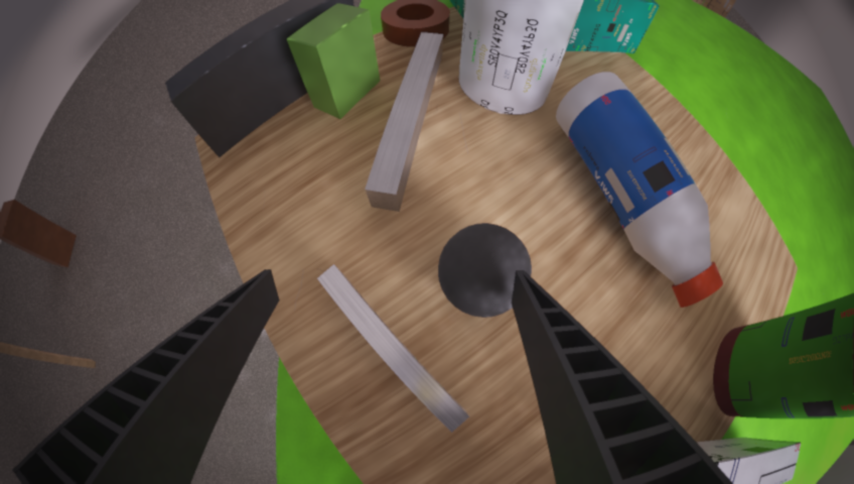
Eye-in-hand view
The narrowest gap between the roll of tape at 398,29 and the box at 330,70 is 0.05 metres.
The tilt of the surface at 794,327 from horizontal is 90 deg.
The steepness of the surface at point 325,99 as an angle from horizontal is 90 deg.
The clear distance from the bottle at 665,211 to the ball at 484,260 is 0.06 metres.
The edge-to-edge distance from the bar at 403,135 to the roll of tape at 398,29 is 0.01 metres.
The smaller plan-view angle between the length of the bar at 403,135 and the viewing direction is 12 deg.
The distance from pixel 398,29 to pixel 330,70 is 0.09 metres.
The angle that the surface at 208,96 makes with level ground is 90 deg.
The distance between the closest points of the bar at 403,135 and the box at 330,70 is 0.02 metres.
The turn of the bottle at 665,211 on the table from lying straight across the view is 69 deg.
